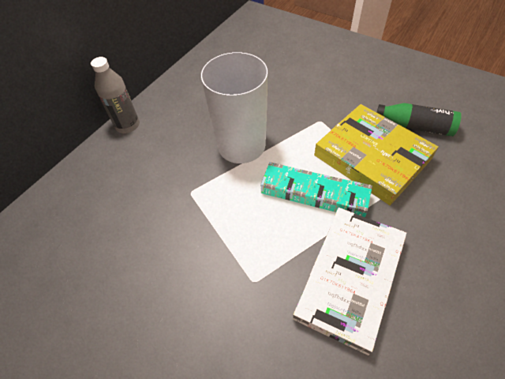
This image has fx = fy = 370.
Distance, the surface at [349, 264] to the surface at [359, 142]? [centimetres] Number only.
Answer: 26.5
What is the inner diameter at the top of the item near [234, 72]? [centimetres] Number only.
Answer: 11.6
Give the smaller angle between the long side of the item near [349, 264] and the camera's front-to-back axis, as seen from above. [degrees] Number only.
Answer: 30
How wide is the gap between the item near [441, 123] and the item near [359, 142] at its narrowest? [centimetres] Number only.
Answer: 0.7
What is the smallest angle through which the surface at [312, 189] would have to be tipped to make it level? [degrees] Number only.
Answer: 0
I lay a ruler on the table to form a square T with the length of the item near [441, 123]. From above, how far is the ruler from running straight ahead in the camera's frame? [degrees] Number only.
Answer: 17
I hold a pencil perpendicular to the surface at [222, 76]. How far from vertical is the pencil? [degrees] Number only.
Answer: 89
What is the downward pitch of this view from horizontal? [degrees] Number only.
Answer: 55
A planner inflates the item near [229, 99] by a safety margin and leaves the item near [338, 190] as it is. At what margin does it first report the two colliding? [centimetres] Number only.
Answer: 4.2
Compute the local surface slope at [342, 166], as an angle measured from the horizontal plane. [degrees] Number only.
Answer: 89
